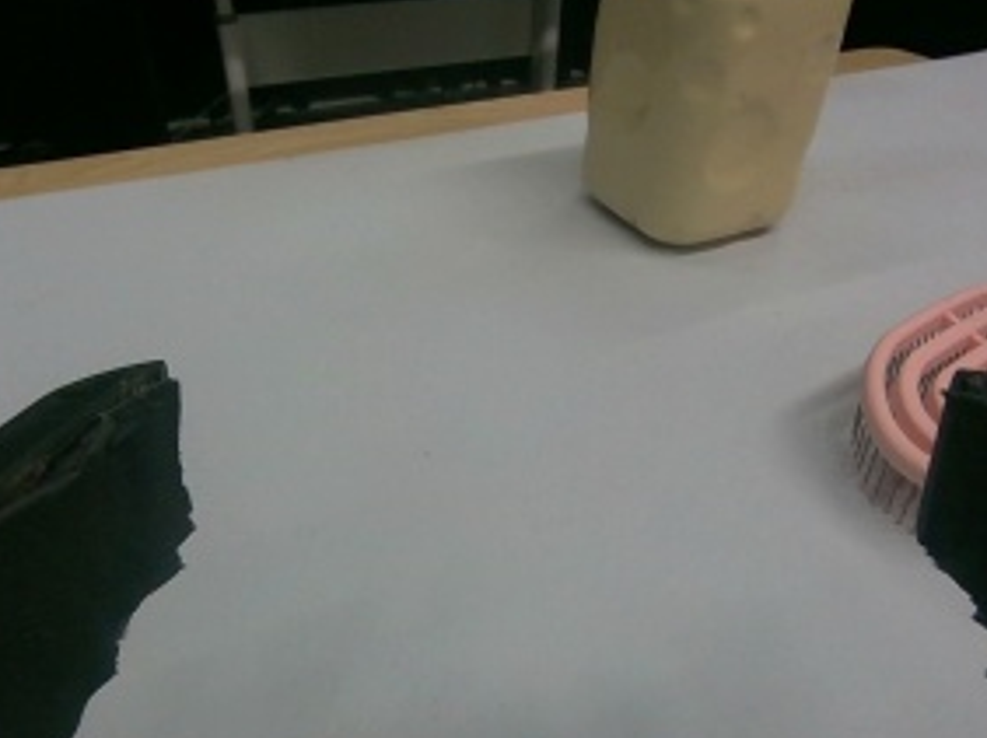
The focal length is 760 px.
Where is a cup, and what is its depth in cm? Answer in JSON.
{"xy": [722, 15], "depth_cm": 27.8}
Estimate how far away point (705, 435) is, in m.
0.247
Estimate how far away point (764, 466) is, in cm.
23.7
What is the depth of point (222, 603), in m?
0.192
